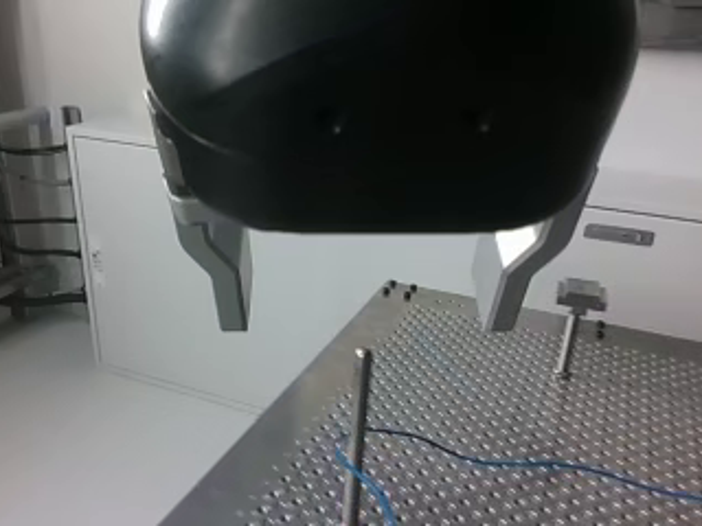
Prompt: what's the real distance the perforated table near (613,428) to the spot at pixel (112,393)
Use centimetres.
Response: 147.8

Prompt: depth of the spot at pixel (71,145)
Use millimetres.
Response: 1663

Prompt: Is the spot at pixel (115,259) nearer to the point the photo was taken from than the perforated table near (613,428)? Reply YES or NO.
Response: NO

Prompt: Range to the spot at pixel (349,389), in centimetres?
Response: 68.2

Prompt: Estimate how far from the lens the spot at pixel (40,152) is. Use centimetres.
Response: 195.8

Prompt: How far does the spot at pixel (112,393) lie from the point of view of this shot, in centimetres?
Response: 179.8

